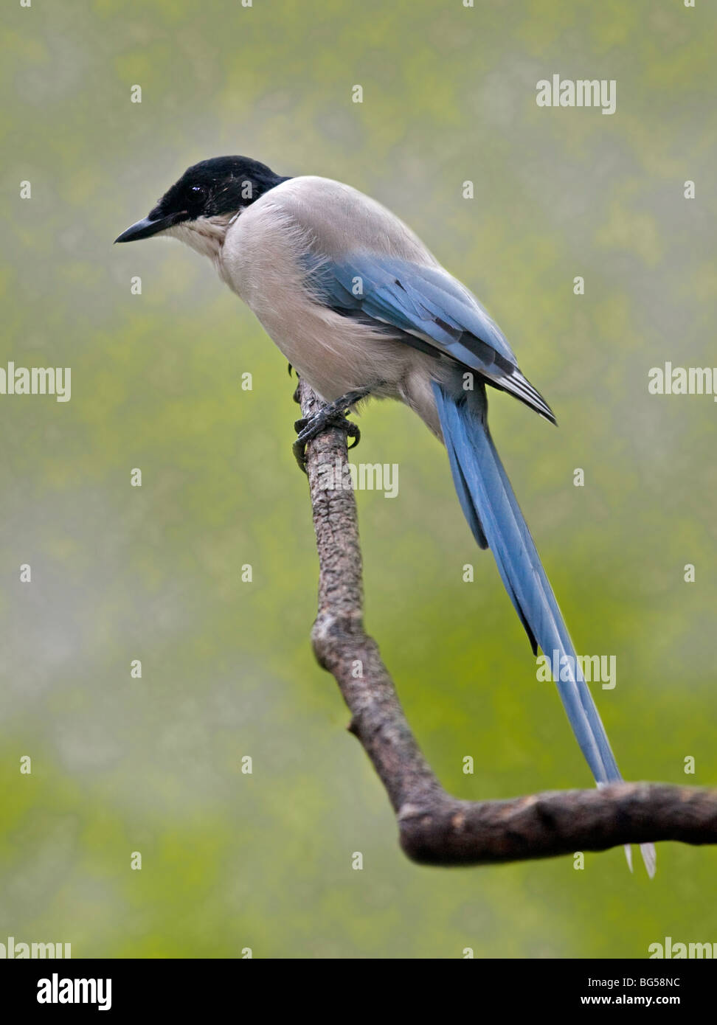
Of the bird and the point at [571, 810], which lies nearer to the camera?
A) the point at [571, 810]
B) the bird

A

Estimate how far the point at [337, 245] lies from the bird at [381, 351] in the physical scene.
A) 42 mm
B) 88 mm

A

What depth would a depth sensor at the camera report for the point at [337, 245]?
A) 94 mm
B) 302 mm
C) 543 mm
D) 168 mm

C

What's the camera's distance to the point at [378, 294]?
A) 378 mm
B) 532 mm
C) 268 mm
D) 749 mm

B

